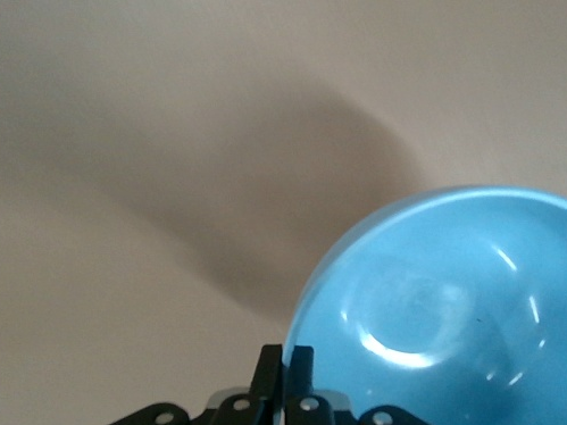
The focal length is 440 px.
Q: i need the depth for the blue bowl at (481, 333)
In inches, please.
A: 7.5
Q: The spot at (470, 118) or the spot at (213, 369): which one is nearer the camera?
A: spot at (470, 118)
Q: Estimate how far from the lens the spot at (273, 157) is. In inches, please.
A: 9.6
